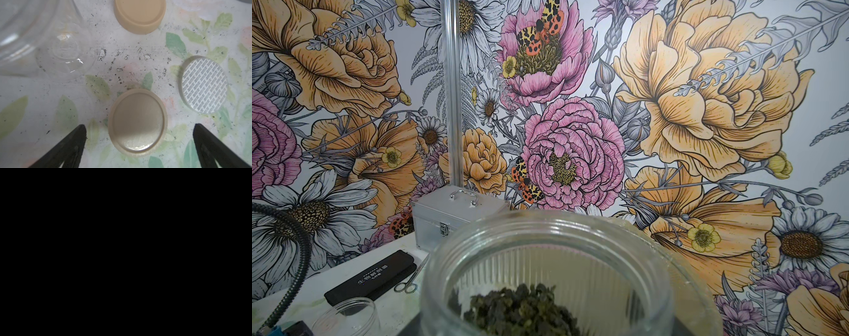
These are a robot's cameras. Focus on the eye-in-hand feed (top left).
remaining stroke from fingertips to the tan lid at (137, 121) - 35 mm
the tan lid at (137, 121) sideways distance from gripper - left by 5 mm
